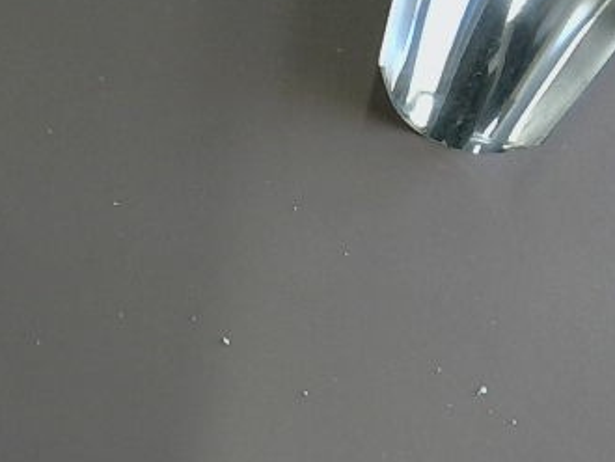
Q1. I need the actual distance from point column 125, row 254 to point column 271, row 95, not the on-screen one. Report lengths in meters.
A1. It comes to 0.084 meters.

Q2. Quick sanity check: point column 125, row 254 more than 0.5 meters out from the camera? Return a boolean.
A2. False

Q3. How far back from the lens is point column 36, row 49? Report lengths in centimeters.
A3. About 33.8 centimeters from the camera.

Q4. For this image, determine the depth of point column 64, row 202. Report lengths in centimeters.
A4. About 33.7 centimeters.

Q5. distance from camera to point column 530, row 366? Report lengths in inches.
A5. Point column 530, row 366 sits about 13.3 inches away.

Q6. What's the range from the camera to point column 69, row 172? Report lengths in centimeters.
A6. 33.7 centimeters or so.

